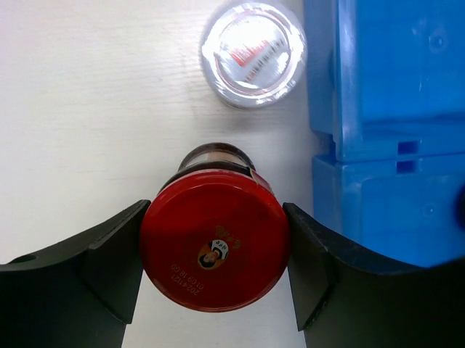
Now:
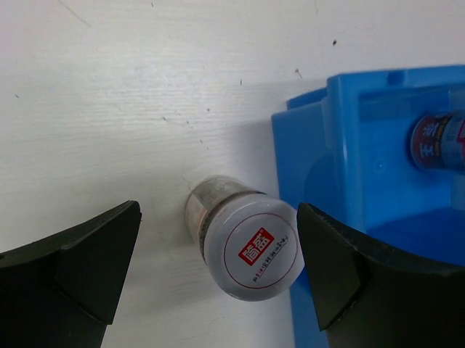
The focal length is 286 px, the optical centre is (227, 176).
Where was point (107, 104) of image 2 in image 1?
out of view
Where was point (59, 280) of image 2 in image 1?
on the gripper
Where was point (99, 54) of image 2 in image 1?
out of view
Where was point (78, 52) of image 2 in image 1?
out of view
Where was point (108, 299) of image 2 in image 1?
on the gripper
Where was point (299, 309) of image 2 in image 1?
[318, 184]
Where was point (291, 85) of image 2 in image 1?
out of view
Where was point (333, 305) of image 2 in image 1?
on the gripper
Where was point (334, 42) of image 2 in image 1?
out of view
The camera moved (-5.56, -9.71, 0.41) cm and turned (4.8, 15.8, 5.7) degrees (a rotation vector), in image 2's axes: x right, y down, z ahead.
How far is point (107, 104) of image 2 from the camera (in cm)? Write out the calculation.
Same point in image 1: out of view, so can't triangulate
Depth ≈ 21.5 cm
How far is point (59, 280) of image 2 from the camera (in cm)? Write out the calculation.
Same point in image 1: it moves with the camera, so can't triangulate
Depth ≈ 8.2 cm
